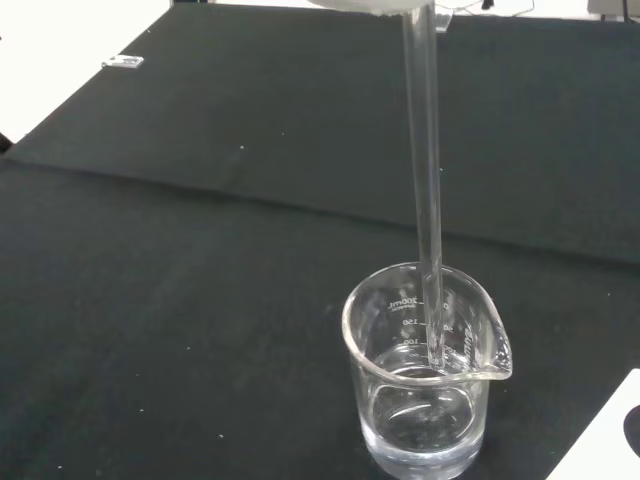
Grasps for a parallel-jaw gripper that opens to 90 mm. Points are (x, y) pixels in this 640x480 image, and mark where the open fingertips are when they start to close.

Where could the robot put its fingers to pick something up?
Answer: [[326, 354], [524, 362]]

